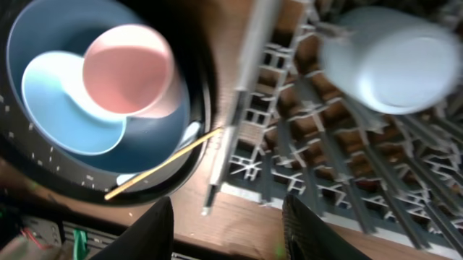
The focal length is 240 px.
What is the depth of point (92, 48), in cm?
19.1
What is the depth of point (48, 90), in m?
0.270
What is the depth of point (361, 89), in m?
0.152
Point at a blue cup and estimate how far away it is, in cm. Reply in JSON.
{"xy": [391, 58], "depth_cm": 13.9}
